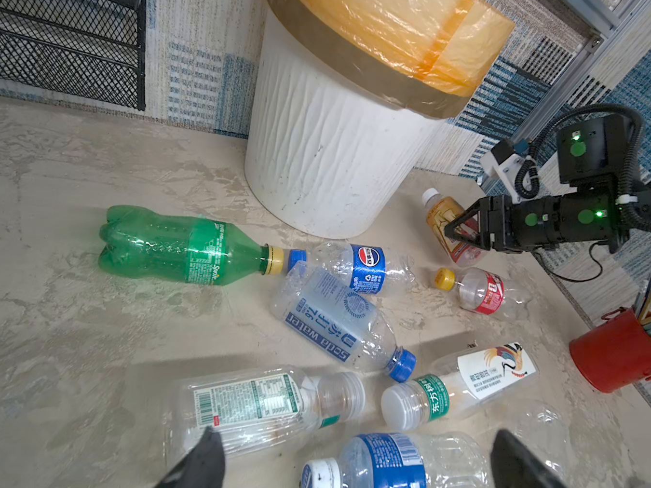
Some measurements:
### The white cap @ (322, 470) remains still. In the picture, must the green bottle travel down or up to get to it?
down

### In camera terms, the target is the white cap @ (322, 470): what left/right, up/down and forward/back move should the pale blue label @ (399, 477) make to get there? Give it in centimeters. Count right and down and forward as positive.
(-5.8, -0.7, -0.5)

### Could you check if the pale blue label is to the left or right of the green bottle in this image?
right

### Suppose the gripper extends 8 cm forward. Do the fingertips end up short of the point level with the green bottle?
Yes.

